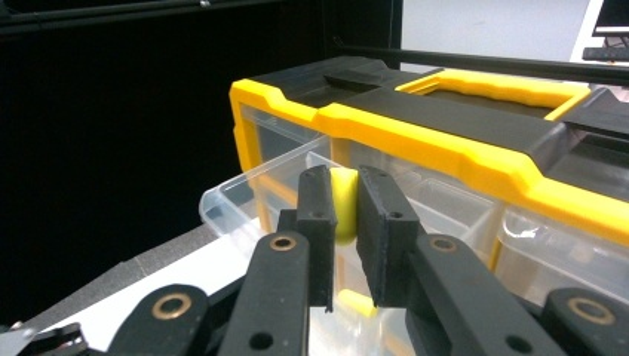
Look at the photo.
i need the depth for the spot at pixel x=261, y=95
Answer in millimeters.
275 millimeters
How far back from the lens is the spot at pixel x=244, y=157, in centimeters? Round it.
34 centimeters
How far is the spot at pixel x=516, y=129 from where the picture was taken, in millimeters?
168 millimeters
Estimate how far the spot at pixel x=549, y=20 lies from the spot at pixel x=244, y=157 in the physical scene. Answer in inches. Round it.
59 inches
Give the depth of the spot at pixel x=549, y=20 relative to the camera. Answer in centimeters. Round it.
127 centimeters
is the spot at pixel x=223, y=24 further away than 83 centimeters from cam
Yes
